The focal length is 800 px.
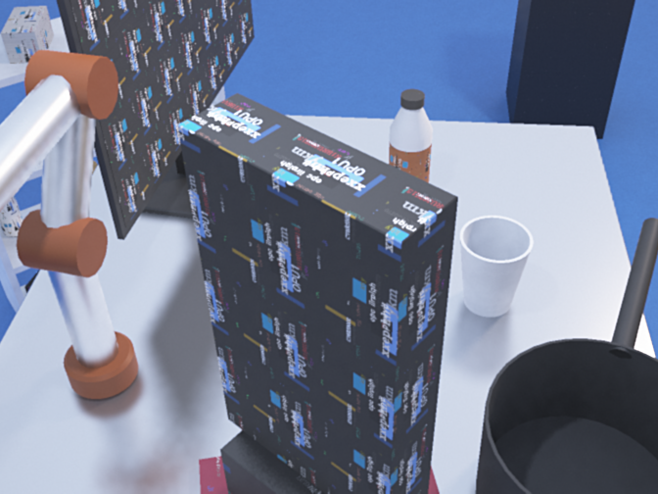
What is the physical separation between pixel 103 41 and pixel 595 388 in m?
0.60

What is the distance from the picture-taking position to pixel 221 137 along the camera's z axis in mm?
504

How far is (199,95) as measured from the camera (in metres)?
1.09

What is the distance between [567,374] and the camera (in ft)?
2.55

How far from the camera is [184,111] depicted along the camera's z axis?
3.444ft

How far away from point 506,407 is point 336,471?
224 mm

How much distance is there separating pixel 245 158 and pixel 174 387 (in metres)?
0.45

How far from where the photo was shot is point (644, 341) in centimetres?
89.8

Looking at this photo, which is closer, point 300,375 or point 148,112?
point 300,375

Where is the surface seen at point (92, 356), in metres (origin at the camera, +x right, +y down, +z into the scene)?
(-0.242, 0.112, 0.832)

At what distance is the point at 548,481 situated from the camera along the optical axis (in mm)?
762

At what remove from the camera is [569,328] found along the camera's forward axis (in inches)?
36.04

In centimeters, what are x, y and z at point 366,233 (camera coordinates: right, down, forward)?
(2.1, -0.7, 44.1)

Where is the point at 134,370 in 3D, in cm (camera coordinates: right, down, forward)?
(-20.8, 13.3, 86.9)

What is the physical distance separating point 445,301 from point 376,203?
9.3 cm

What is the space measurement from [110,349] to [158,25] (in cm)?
37.6

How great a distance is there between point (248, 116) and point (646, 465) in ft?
1.74

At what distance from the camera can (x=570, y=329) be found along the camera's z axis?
2.999 ft

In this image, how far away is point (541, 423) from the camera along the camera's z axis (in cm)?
81.2
